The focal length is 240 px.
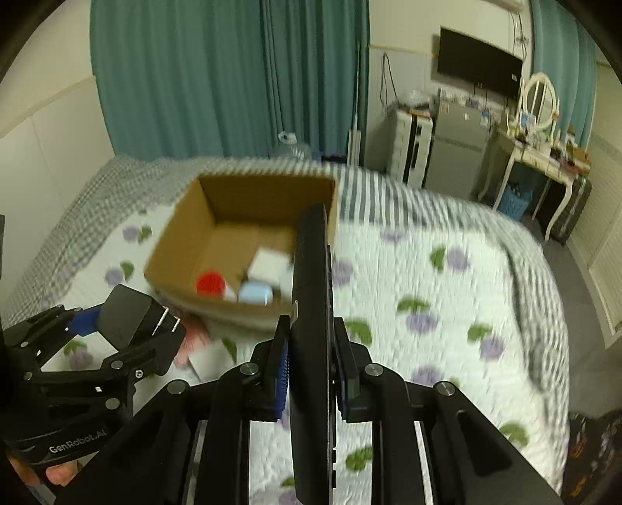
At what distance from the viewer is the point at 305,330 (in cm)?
9.9

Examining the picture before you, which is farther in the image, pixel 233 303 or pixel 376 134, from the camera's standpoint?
pixel 376 134

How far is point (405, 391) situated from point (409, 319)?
259mm

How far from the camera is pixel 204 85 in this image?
3.631ft

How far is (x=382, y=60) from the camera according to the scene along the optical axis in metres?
1.345

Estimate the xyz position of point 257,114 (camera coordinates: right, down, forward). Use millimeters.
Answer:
(-475, -1289, 1788)

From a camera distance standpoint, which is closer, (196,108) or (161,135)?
(161,135)

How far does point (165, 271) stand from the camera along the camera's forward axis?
0.286 m

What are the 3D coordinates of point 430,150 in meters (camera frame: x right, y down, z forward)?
(0.852, -0.794, 1.434)

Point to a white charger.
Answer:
(211, 359)

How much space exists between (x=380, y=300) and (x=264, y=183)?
0.771 feet

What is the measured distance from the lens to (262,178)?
32.2cm

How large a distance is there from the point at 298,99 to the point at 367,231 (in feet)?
6.694

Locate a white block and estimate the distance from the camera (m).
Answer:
[267, 263], 0.333 m

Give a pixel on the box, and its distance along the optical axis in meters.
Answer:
(182,237), 0.318 meters

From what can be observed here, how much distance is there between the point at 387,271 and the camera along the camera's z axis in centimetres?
34.7

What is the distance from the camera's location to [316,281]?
11.2 cm

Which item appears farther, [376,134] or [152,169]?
[376,134]

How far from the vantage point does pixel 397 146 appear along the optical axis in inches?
58.05

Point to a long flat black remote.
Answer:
[311,311]

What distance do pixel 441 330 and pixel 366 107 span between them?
2014mm

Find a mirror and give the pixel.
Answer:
[537, 115]
